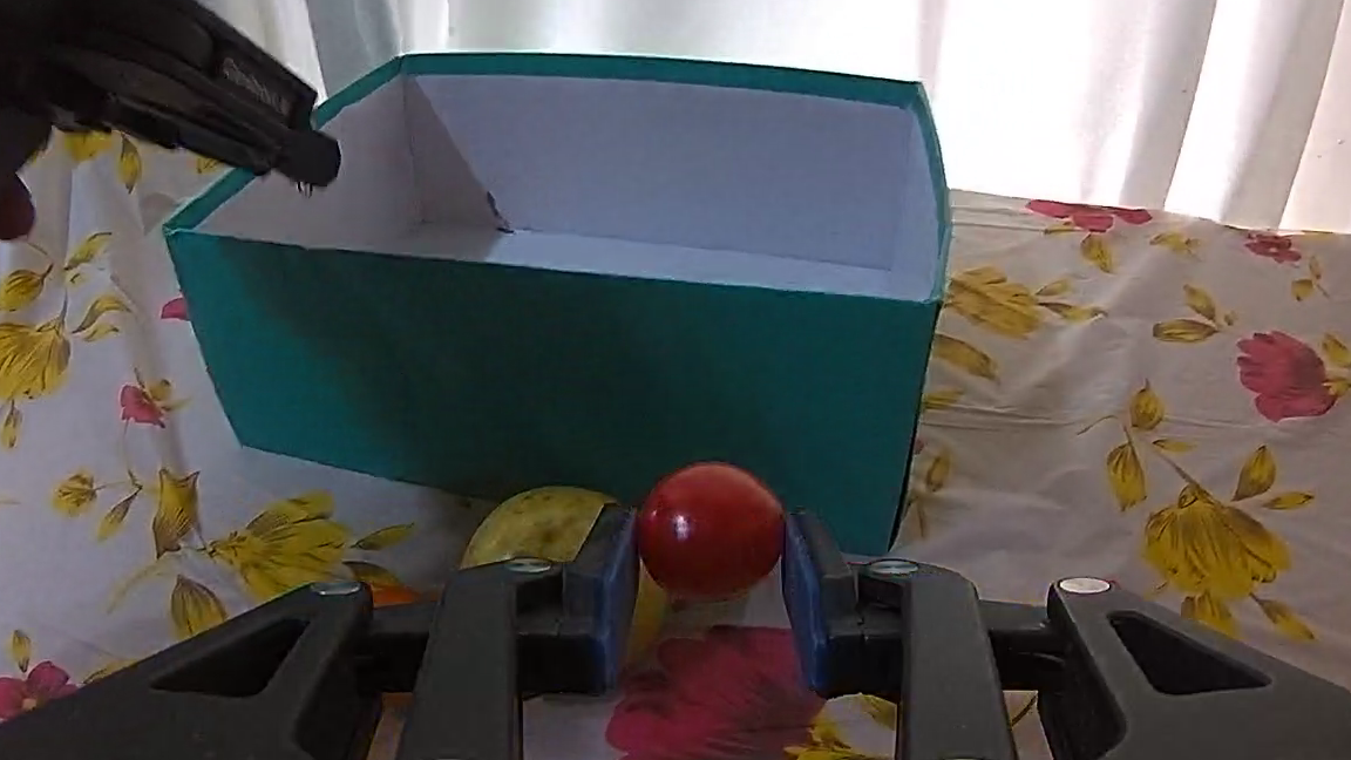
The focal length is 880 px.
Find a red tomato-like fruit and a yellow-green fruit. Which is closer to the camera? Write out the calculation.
Red tomato-like fruit: pixel (708, 533), depth: about 13.2 cm
Yellow-green fruit: pixel (547, 522), depth: about 24.3 cm
Depths: 13.2 < 24.3
Closer to the camera: red tomato-like fruit
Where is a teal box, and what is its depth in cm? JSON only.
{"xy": [774, 210], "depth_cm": 46.0}
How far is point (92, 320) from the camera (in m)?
0.39
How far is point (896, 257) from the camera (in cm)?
46.0
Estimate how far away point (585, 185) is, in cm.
47.6
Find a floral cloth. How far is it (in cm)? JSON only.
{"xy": [1295, 438], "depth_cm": 35.1}
